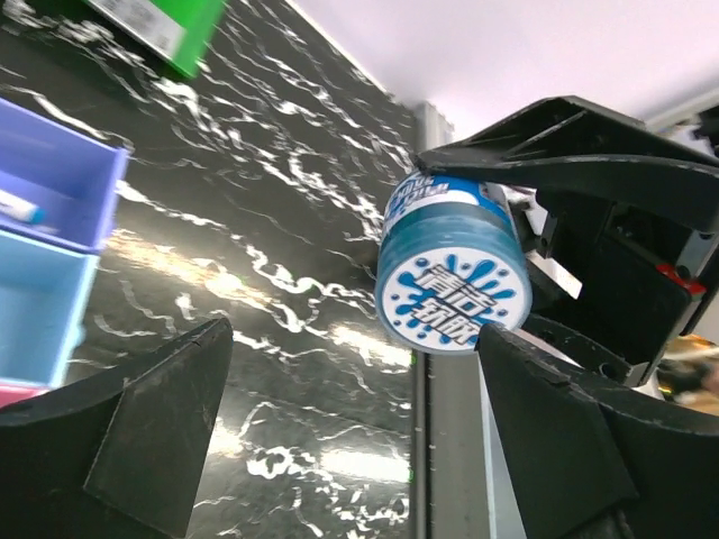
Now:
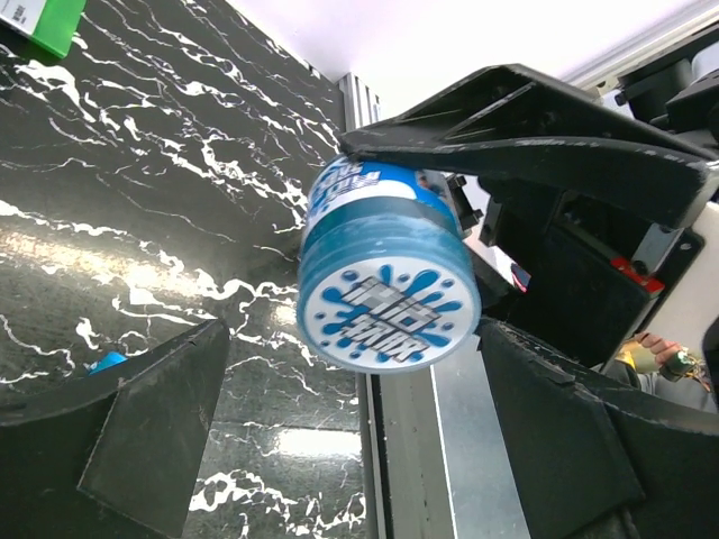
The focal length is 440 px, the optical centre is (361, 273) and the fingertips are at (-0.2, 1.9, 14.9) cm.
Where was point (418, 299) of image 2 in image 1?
[477, 286]
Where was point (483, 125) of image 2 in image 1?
[539, 146]
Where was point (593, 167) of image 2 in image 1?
[633, 180]
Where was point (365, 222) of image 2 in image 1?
[436, 221]
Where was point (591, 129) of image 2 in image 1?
[634, 149]
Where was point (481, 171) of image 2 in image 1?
[535, 184]
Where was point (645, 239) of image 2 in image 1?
[687, 246]
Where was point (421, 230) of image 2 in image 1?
[482, 229]
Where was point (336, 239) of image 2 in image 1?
[411, 234]
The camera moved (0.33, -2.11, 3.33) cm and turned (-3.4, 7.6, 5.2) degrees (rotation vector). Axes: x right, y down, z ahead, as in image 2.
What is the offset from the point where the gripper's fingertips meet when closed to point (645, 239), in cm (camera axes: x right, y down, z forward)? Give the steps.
Match in image 1: (687, 246)
Lens distortion: small
Without the rotation = (687, 246) rotated by (3.4, -7.6, -5.2) degrees = (602, 198)
Parallax in x = 602 - 645 = -43 px
Pixels from centre = 602 - 361 = 241 px
Depth = (focal length * move right - pixels from centre * move ahead) / parallax = (440 * 0.33 - 241 * 3.33) / (-43) = (145.2 - 802.53) / (-43) = -657.33 / (-43) = 15.3 cm
Right of the camera = (x - centre x) * depth / focal length = (645 - 361) * 15.3 / 440 = 9.9 cm
Down from the camera = (y - centre y) * depth / focal length = (239 - 273) * 15.3 / 440 = -1.2 cm
From the fingertips = (right, down, depth) - fingertips = (9.9, -1.2, 15.3) - (-0.2, 1.9, 14.9) = (10.1, -3.1, 0.4) cm
Between the fingers? no
